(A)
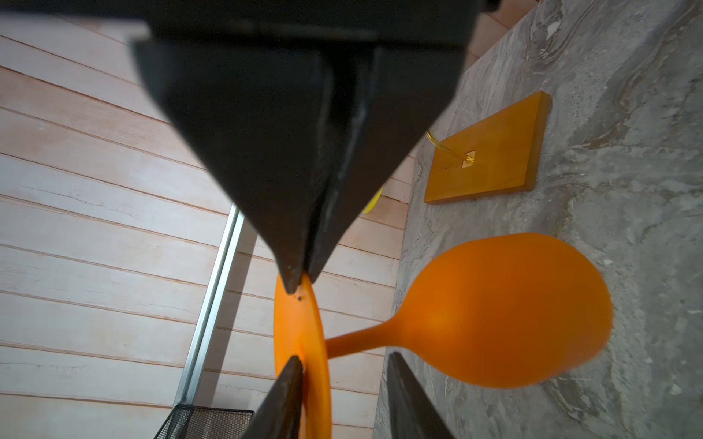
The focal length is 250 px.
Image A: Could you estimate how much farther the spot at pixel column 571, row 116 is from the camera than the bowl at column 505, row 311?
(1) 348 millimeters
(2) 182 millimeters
2
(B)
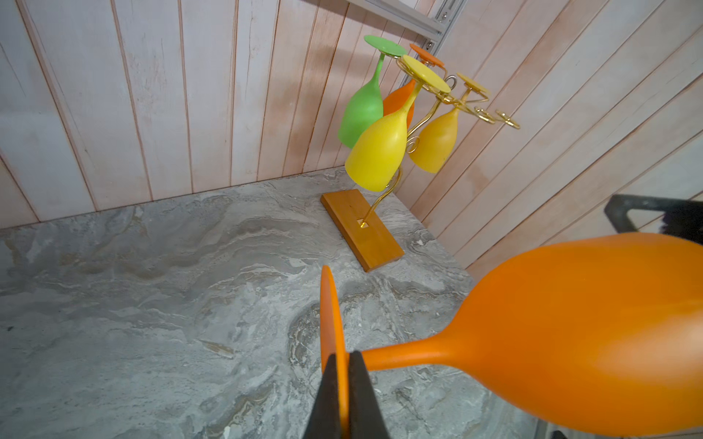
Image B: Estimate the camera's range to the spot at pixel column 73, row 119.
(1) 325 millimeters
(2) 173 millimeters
1
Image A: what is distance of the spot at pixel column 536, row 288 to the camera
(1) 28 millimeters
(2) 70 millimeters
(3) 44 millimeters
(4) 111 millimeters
4
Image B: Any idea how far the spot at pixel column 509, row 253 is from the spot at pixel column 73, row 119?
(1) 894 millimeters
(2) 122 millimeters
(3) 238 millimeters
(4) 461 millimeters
1
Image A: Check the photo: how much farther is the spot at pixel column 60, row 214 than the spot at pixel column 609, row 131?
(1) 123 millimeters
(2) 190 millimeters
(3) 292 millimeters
2
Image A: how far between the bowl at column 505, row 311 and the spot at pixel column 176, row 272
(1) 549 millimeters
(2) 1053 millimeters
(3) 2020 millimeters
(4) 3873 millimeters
1
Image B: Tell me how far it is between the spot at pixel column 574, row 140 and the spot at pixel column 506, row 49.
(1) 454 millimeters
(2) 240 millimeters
2
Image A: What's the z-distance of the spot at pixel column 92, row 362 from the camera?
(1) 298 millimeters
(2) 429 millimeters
2
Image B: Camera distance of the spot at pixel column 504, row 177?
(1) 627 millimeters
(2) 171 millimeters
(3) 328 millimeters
1
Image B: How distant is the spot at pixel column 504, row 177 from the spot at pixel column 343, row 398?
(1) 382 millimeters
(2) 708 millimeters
2
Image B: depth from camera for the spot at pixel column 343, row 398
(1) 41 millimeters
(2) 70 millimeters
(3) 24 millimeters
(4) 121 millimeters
2
